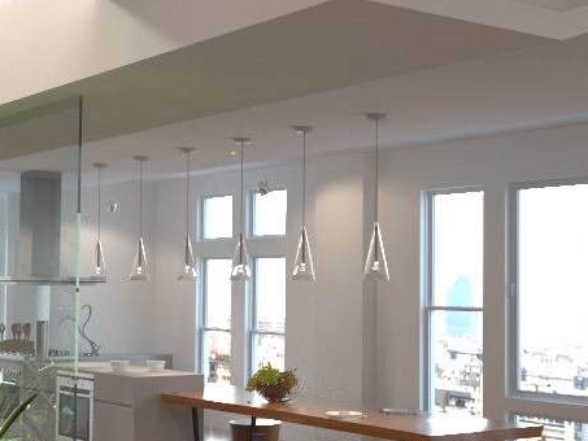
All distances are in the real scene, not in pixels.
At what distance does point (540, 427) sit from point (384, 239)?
3.76 m

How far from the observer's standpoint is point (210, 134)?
7.83 metres

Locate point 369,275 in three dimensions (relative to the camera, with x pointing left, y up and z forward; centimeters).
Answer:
(-44, -33, 677)

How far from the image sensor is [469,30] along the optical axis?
3501 mm

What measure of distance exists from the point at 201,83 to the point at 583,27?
1.50 meters

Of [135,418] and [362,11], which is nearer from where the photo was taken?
[362,11]

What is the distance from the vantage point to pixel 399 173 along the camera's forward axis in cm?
1005

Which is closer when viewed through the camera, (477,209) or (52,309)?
(52,309)

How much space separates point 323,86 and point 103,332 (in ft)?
29.5

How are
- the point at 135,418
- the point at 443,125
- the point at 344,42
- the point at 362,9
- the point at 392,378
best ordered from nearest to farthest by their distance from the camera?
the point at 362,9 → the point at 344,42 → the point at 443,125 → the point at 135,418 → the point at 392,378

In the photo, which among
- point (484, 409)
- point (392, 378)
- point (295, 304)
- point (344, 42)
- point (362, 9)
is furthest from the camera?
point (295, 304)

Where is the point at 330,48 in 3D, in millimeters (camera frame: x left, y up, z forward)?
(-120, 565, 3786)

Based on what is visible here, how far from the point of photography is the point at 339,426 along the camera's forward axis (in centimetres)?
680

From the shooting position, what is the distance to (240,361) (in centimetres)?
1192

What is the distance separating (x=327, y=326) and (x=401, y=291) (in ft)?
3.09

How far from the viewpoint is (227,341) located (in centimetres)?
1228

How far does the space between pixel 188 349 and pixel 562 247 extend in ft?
17.6

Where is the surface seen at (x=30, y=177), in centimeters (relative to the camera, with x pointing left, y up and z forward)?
(116, 19, 510)

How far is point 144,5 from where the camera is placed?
401cm

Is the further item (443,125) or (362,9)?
(443,125)

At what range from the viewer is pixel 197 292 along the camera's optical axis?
12.7 m

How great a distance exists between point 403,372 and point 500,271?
143 centimetres

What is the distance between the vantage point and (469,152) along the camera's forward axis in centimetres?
937
